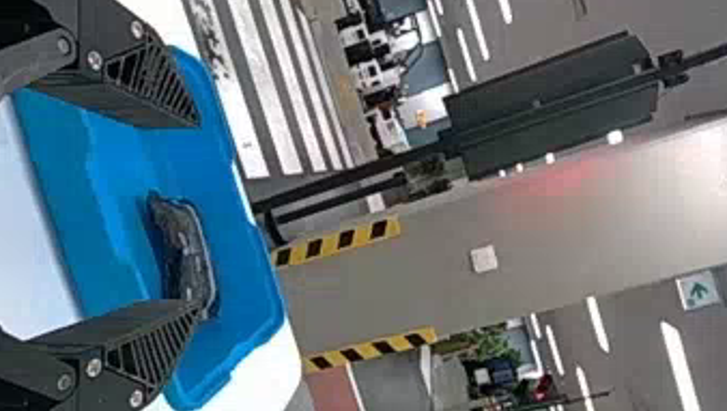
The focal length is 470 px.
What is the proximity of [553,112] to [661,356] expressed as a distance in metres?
4.21

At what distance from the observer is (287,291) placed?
2.64m

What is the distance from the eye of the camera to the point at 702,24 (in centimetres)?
263.6

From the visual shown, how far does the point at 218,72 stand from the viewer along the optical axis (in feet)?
9.17

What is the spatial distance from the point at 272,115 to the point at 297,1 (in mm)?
3571

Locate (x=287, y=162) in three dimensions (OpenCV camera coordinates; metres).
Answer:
(-0.587, -0.329, 3.575)

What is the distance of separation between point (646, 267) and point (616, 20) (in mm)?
2177

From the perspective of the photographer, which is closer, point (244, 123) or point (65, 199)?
point (65, 199)

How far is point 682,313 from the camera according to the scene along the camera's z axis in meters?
3.94

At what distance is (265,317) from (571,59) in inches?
63.99

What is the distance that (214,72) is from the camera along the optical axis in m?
2.73

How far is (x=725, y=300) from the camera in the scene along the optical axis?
319.2cm

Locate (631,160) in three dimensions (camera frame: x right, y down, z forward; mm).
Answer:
(1330, -225, 2336)

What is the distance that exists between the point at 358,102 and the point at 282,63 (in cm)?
430.0

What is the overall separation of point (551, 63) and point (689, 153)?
1081mm

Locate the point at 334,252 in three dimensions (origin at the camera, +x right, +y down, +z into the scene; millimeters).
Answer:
(-163, 262, 2587)

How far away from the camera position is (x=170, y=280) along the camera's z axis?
17.70 inches

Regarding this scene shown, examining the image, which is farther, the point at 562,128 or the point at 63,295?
the point at 562,128

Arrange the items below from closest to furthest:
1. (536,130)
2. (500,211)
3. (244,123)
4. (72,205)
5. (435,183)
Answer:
(72,205) → (536,130) → (500,211) → (244,123) → (435,183)

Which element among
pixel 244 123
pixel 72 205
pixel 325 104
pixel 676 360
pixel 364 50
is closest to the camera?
pixel 72 205

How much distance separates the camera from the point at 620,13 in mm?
3515

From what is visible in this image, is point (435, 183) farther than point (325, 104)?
Yes

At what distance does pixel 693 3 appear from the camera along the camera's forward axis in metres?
2.65
